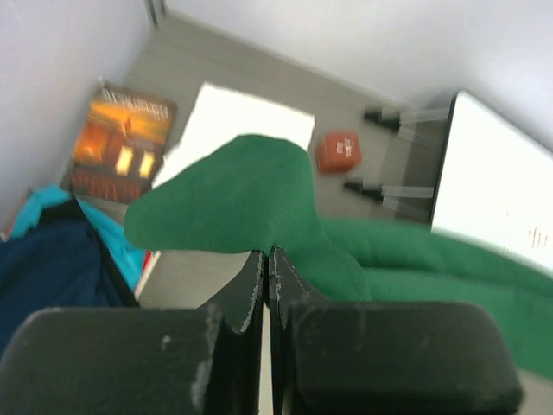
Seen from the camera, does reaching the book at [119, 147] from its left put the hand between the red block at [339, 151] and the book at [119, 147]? no
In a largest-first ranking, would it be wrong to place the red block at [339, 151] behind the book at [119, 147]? no
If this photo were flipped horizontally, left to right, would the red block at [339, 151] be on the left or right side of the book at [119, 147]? left
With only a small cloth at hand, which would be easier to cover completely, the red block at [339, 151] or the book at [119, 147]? the red block
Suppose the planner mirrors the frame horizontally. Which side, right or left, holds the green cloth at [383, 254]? left
